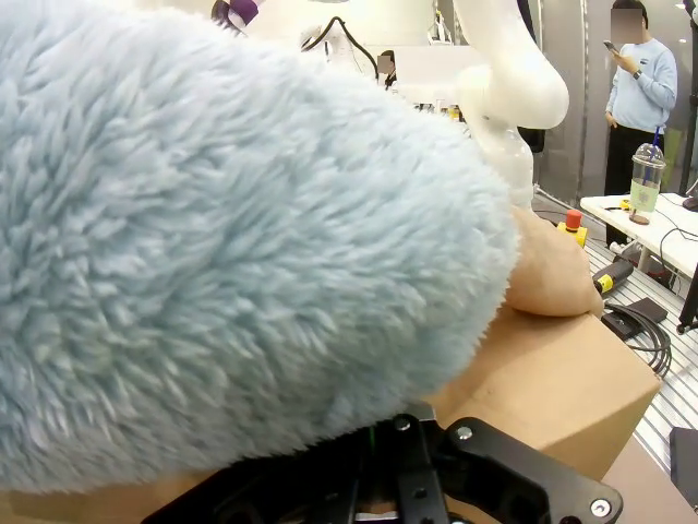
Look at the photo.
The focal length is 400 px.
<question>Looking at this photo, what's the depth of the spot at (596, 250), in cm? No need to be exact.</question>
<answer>It's 80 centimeters away.</answer>
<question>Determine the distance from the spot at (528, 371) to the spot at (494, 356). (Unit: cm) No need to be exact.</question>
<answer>Approximately 2 centimeters.</answer>
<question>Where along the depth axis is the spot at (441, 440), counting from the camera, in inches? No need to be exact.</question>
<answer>Depth: 4 inches.</answer>
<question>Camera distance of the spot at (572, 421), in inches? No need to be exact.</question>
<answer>Approximately 5 inches.</answer>
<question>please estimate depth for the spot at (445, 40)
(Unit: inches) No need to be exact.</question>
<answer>Roughly 101 inches.</answer>
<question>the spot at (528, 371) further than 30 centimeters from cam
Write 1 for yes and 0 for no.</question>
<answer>0</answer>
